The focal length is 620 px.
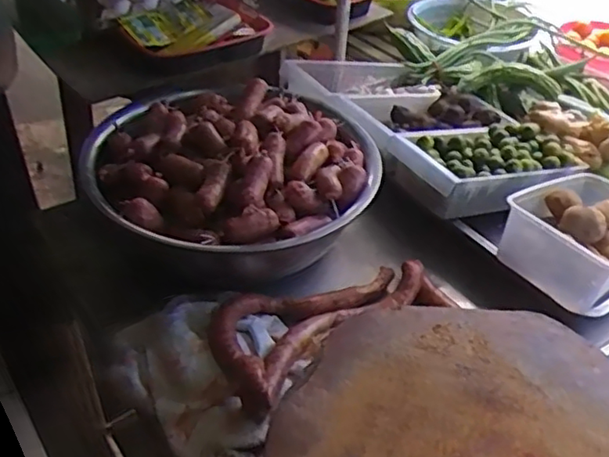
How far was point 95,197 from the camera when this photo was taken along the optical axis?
2.381ft

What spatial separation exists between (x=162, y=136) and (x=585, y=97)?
0.768m

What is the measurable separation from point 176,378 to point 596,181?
2.133 ft

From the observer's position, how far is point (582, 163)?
0.916m

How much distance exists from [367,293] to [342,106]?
28.0cm

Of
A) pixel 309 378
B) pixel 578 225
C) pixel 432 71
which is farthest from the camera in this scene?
pixel 432 71

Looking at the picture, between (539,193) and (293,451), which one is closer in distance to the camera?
(293,451)

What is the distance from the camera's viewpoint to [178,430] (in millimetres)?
624

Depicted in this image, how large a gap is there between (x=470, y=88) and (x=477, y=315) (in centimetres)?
53.9

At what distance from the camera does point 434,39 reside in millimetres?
1235

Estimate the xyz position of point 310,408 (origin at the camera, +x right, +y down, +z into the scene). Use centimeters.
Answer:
(0.5, 16.0, 55.5)

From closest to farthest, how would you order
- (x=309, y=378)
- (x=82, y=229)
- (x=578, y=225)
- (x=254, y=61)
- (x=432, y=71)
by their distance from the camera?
(x=309, y=378)
(x=578, y=225)
(x=82, y=229)
(x=254, y=61)
(x=432, y=71)

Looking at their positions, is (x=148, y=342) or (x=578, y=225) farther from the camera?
(x=578, y=225)

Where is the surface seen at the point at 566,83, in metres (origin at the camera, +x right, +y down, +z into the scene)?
(0.485, -0.269, 1.155)

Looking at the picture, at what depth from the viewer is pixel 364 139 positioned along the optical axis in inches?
33.16

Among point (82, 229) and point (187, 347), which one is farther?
point (82, 229)

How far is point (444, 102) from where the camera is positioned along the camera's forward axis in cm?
104.2

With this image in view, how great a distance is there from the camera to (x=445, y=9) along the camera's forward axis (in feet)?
4.393

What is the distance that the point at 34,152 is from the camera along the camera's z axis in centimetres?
234.1

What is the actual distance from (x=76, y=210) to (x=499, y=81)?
0.724m

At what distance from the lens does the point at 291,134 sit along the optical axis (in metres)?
0.802

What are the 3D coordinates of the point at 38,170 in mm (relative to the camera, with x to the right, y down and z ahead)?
(-950, -206, 2228)

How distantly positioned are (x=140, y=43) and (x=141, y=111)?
0.395 ft
